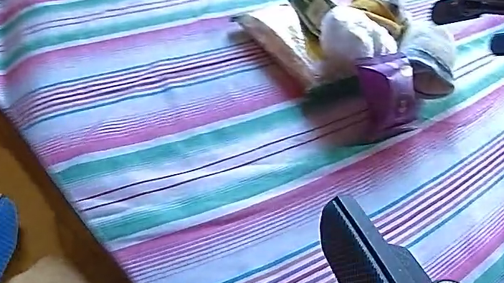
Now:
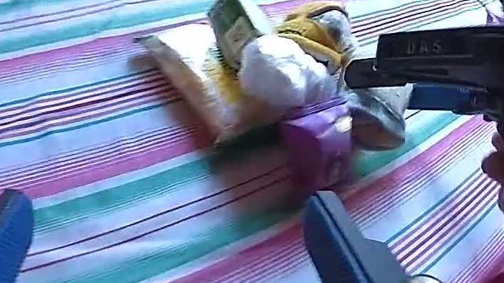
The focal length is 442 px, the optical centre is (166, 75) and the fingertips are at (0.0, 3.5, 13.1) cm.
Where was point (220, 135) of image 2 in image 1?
[310, 85]
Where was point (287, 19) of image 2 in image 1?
[353, 0]
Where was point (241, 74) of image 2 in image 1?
[321, 38]
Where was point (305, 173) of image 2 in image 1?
[379, 113]
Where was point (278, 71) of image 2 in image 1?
[352, 33]
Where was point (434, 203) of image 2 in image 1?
[486, 141]
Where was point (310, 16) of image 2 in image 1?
out of view
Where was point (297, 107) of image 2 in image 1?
[369, 58]
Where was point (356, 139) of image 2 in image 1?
[416, 88]
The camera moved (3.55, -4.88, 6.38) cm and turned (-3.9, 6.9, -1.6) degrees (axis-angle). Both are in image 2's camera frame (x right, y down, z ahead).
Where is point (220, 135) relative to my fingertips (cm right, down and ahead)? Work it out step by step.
Same point in image 1: (310, 85)
Lens distortion: small
With the camera's turn undone = (310, 85) rotated by (3.9, -6.9, 1.6) degrees = (253, 58)
Shift in y = 58 - 135 = -77 px
Pixels from centre = 58 - 75 = -17 px
Depth = (focal length * move down - pixels from centre * move ahead) / shift = (442 * (-4.88) - (-17) * 6.38) / (-77) = (-2156.96 - (-108.46)) / (-77) = -2048.5 / (-77) = 26.6 cm
Right of the camera = (x - centre x) * depth / focal length = (220 - 166) * 26.6 / 442 = 3.2 cm
Down from the camera = (y - centre y) * depth / focal length = (135 - 75) * 26.6 / 442 = 3.6 cm
From the fingertips = (right, down, depth) - fingertips = (3.2, 3.6, 26.6) - (0.0, 3.5, 13.1) = (3.2, 0.1, 13.5) cm
Between the fingers? no
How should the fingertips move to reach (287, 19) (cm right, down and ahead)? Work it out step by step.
Same point in image 1: (353, 0)
Lens distortion: too large to triangulate
Estimated depth: about 33.3 cm
Right of the camera: about 9.4 cm
Down from the camera: about -4.4 cm
From the fingertips = (right, down, depth) - fingertips = (9.4, -4.4, 33.3) - (0.0, 3.5, 13.1) = (9.4, -7.9, 20.2) cm
Between the fingers? no
